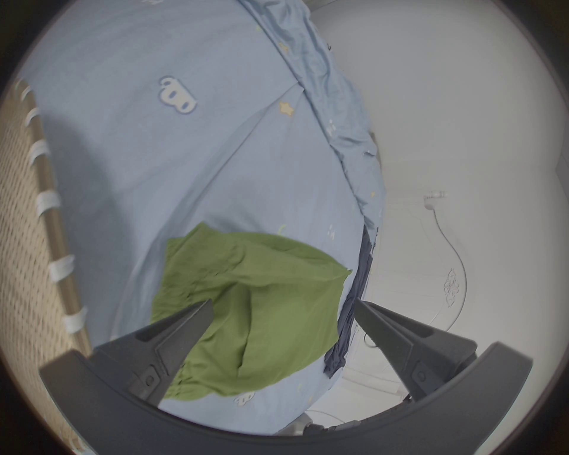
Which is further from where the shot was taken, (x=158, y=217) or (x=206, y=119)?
(x=206, y=119)

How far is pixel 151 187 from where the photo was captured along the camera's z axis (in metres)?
0.108

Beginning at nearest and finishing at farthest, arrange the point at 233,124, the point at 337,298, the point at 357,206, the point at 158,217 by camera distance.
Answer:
the point at 158,217
the point at 233,124
the point at 337,298
the point at 357,206

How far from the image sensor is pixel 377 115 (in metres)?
0.995

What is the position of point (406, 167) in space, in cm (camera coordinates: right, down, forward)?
(119.4, -58.6, 119.4)

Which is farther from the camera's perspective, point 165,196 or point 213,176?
point 213,176

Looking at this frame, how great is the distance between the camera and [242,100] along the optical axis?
17.1cm

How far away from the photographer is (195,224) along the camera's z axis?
0.471 ft

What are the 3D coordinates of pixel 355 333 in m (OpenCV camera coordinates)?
(0.445, 0.662, 0.796)

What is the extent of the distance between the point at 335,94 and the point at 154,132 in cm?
42.4

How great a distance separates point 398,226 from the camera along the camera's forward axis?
37.97 inches

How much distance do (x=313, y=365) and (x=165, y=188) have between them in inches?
22.93

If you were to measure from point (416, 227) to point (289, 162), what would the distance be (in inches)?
44.23

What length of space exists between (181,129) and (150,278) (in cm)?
14.8

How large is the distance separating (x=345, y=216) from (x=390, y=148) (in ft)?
4.310

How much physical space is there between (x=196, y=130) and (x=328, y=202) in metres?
0.323

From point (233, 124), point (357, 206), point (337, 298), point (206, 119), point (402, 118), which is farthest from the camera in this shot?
point (402, 118)

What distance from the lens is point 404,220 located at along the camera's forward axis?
3.144 ft

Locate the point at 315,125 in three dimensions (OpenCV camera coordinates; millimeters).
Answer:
(76, -249, 328)

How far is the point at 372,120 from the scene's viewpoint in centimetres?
103.8

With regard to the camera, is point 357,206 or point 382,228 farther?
point 382,228

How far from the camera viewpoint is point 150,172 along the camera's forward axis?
106 millimetres

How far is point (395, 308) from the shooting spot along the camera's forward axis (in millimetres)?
739
